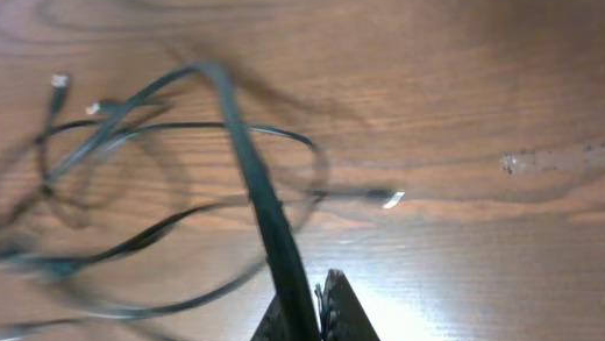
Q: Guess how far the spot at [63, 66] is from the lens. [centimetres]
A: 41.7
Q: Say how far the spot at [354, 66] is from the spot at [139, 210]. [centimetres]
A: 25.3
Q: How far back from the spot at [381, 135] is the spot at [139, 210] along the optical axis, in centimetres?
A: 7.3
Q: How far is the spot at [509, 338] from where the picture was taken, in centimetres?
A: 27.9
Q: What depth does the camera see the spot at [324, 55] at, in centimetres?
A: 32.7
